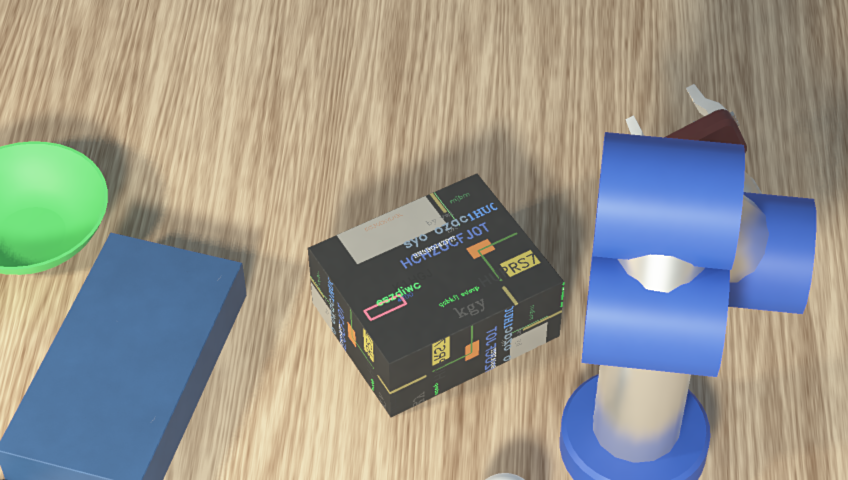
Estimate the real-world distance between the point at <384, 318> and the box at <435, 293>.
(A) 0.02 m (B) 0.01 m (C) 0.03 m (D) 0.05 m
D
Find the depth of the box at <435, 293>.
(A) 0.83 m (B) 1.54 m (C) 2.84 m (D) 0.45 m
B
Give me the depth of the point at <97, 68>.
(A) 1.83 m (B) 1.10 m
A
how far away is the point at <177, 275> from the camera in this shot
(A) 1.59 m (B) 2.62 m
A
